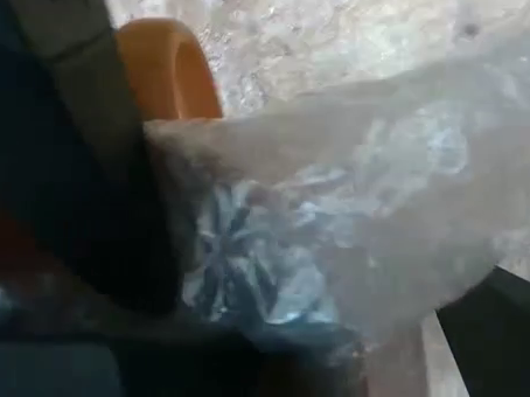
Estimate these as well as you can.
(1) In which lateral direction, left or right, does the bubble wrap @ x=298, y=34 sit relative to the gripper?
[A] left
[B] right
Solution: A
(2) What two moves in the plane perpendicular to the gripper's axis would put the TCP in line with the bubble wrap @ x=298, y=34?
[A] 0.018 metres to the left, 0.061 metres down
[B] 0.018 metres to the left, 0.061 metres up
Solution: B
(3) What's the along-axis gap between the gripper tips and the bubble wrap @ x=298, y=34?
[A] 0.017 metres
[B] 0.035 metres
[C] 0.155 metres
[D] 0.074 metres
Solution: D
